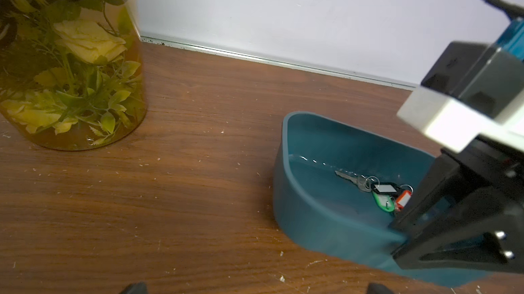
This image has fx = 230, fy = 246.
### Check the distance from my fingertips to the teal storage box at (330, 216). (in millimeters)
102 millimeters

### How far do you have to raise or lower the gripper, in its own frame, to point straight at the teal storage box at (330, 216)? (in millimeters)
29 millimeters down

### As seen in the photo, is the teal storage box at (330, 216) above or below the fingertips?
above

